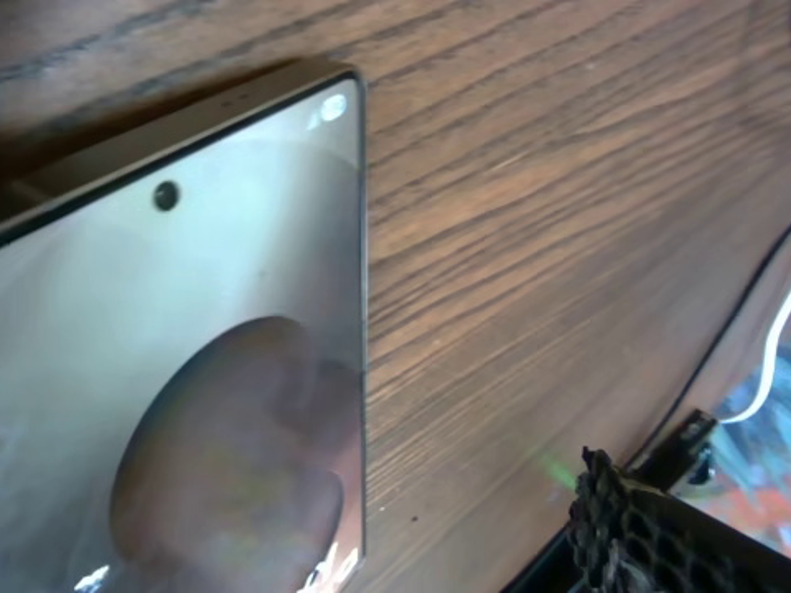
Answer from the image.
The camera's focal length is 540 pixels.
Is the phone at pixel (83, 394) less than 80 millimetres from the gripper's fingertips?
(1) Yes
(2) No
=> 1
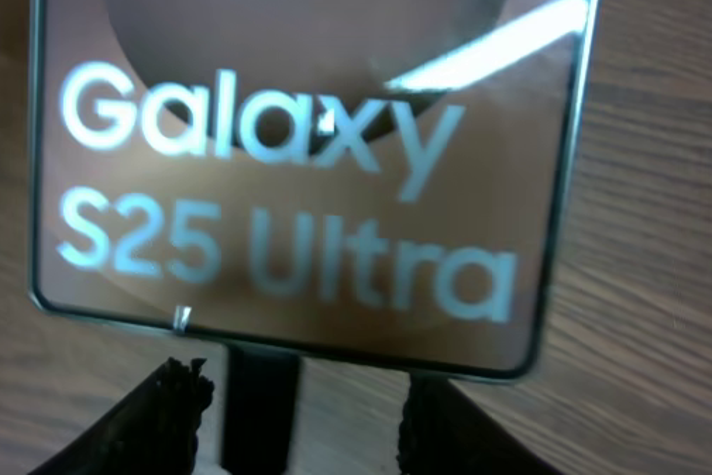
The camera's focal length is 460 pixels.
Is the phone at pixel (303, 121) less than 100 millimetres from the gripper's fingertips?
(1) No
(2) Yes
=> 2
